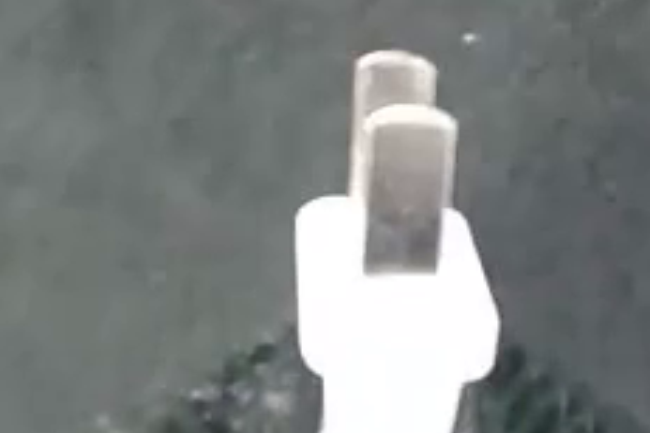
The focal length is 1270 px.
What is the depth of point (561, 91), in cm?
15.0
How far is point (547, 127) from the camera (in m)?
0.15
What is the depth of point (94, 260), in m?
0.15
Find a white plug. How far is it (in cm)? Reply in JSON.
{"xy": [398, 305], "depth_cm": 11.3}
